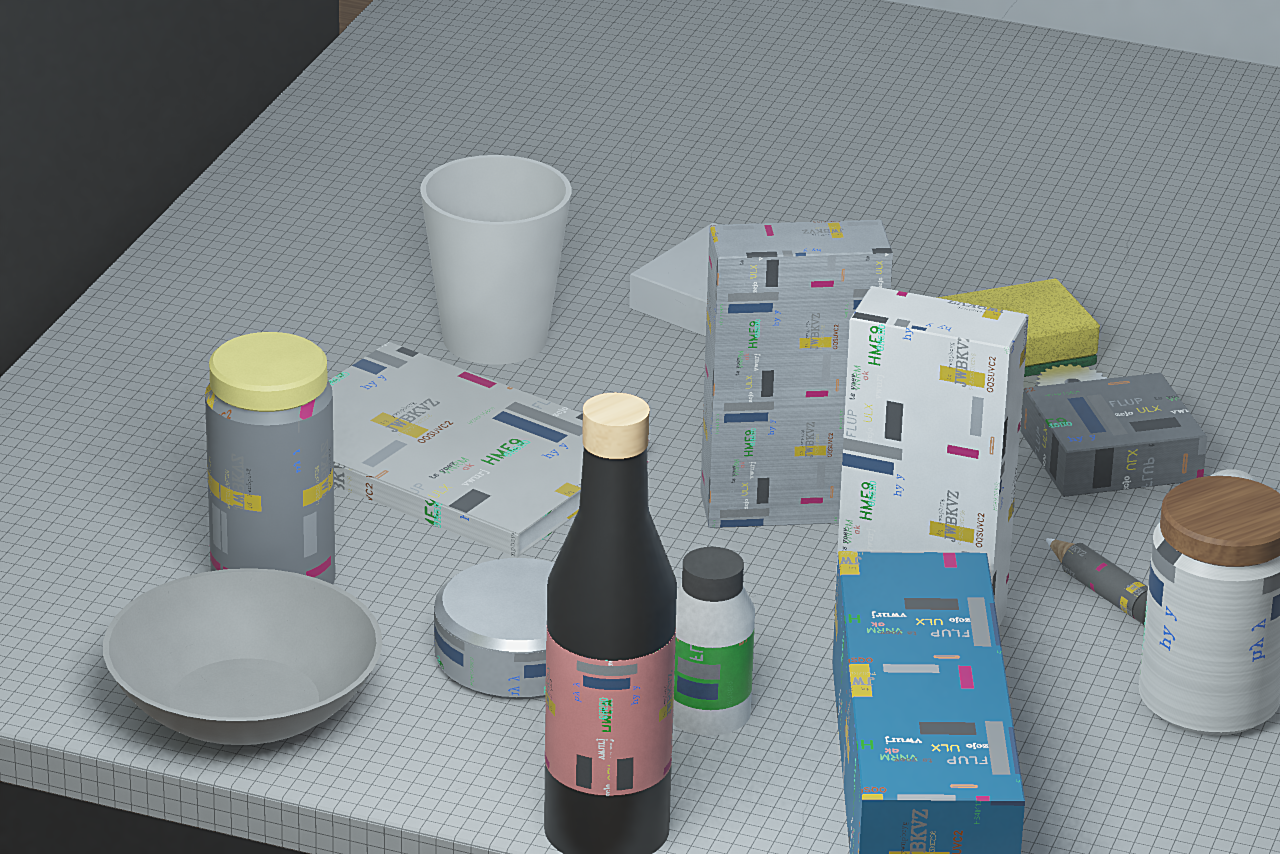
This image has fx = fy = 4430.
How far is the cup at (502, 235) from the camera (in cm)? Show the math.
Real size ≈ 11.9 cm
Opposite edges: (490, 155), (521, 360)
Apparent size = sqrt((521 - 490)^2 + (360 - 155)^2) = 207 px
Distance from the camera = focal length * real size / apparent size = 4430 * 11.9 / 207 = 254.7 cm
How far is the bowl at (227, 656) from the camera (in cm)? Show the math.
Real size ≈ 13.5 cm
Opposite edges: (103, 656), (379, 656)
Apparent size = 379 - 103 = 276 px
Distance from the camera = focal length * real size / apparent size = 4430 * 13.5 / 276 = 216.7 cm
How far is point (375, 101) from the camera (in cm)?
278.5
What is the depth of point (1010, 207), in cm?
268.0
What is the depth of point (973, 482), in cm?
221.1
